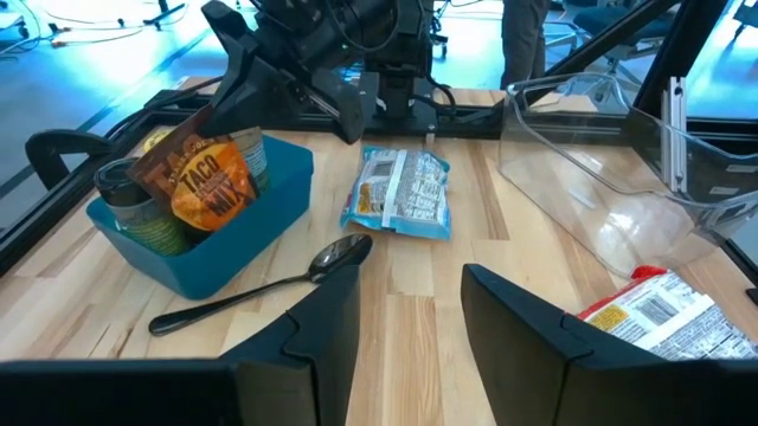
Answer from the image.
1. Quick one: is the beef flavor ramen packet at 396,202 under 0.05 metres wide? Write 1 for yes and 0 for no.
0
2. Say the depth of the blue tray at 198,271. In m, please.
0.317 metres
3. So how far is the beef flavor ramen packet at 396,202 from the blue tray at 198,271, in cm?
19.7 centimetres
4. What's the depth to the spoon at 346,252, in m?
0.359 metres
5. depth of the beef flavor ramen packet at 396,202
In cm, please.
40.2 centimetres
